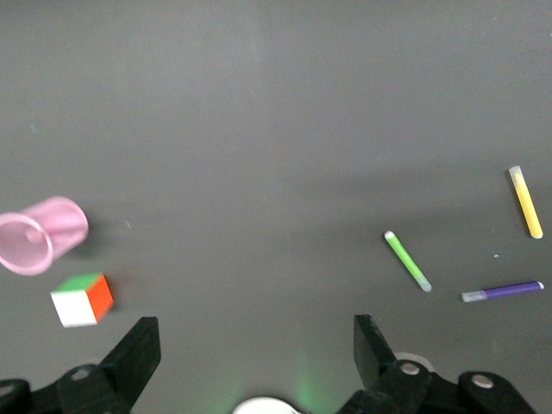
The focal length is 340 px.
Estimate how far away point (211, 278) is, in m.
0.593
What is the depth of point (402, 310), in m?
0.601
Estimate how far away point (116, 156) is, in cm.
53.2
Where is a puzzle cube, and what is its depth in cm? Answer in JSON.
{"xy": [82, 299], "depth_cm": 55.1}
